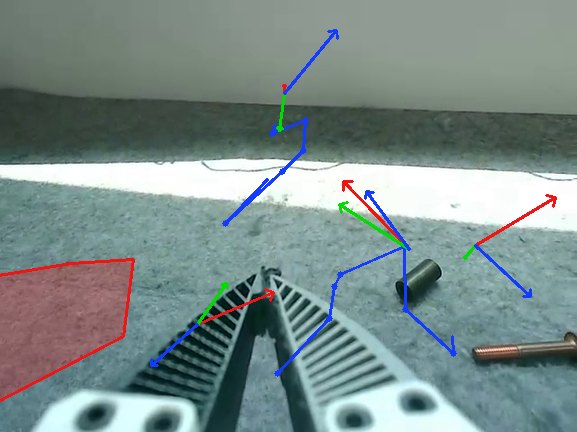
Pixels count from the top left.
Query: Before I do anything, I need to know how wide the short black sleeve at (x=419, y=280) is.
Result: The breadth of the short black sleeve at (x=419, y=280) is about 17 millimetres.
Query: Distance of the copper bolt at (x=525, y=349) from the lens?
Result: The distance from the camera to the copper bolt at (x=525, y=349) is 272 millimetres.
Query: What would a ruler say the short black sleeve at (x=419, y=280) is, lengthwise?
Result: The longest visible dimension of the short black sleeve at (x=419, y=280) is 37 millimetres.
